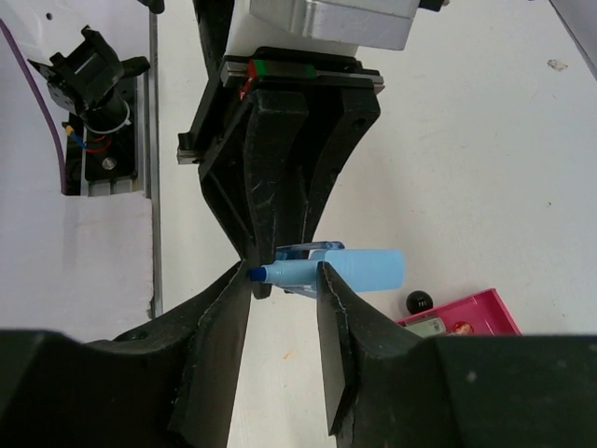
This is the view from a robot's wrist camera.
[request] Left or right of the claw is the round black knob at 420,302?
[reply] Right
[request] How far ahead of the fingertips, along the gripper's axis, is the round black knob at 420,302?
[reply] 117 mm
